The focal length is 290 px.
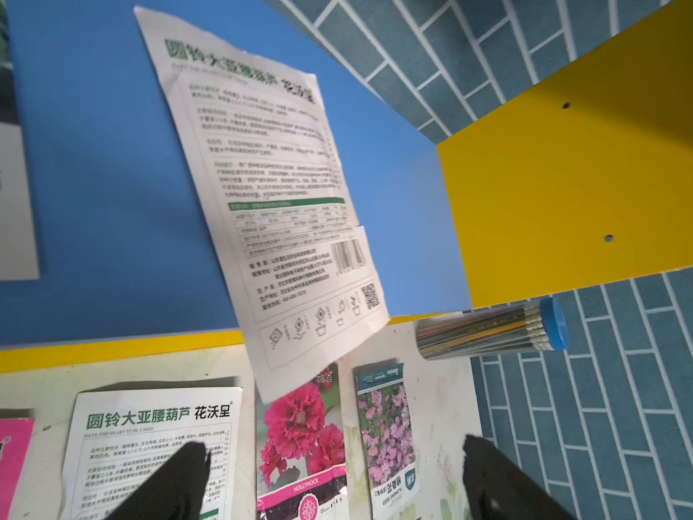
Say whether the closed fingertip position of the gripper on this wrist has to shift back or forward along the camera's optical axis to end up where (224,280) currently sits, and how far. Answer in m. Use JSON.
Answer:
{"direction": "forward", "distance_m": 0.029}

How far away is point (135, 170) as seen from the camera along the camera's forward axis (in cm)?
10.6

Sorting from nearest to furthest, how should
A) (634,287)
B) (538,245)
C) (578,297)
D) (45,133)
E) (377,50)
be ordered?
(45,133), (538,245), (377,50), (634,287), (578,297)

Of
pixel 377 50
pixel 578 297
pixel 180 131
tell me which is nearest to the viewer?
pixel 180 131

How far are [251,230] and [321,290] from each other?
0.05m

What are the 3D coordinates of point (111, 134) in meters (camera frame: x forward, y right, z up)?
(0.104, -0.085, 0.042)

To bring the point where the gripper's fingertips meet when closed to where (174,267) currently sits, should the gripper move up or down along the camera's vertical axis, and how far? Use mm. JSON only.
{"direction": "up", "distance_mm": 53}

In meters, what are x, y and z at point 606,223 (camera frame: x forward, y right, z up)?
(0.276, 0.233, 0.029)

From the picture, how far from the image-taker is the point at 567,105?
0.31 m

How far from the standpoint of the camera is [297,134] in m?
0.18

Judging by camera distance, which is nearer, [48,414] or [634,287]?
[48,414]

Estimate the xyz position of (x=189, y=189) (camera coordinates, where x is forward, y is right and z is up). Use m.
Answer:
(0.120, -0.066, 0.027)

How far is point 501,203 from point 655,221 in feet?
0.39

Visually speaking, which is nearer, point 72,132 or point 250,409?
point 72,132

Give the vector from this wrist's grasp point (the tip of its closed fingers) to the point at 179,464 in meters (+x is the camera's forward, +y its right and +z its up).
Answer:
(-0.018, -0.041, 0.004)

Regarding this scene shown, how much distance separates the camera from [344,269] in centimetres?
18.3

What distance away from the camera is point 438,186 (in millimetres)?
354

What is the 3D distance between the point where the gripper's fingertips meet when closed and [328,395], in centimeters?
25.7

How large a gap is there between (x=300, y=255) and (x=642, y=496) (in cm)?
71.5

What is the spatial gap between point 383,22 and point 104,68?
1.070ft

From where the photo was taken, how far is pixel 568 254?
292mm

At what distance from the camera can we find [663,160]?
10.15 inches

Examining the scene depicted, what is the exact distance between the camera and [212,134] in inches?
5.32

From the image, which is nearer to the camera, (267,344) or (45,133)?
(45,133)

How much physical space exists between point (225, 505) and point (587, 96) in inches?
18.52

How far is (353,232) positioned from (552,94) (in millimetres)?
271

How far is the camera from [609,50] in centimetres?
29.1
